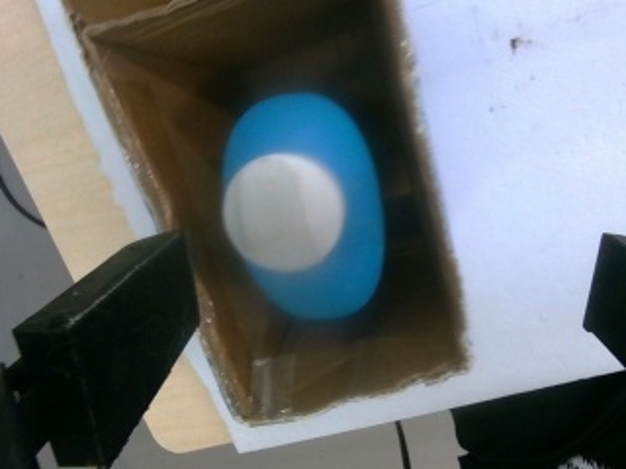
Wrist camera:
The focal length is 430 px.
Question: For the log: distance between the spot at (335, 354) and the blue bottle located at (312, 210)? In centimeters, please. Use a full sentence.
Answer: The estimated distance from the blue bottle located at (312, 210) to the spot at (335, 354) is 11.0 cm.

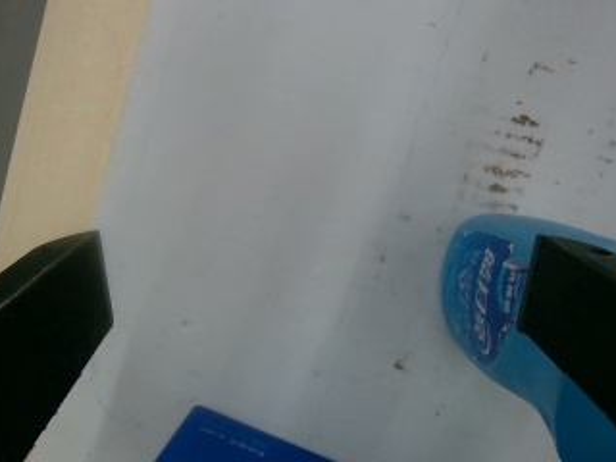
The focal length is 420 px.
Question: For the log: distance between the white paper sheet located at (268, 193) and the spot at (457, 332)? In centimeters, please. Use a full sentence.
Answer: The estimated distance from the spot at (457, 332) to the white paper sheet located at (268, 193) is 14.9 cm.

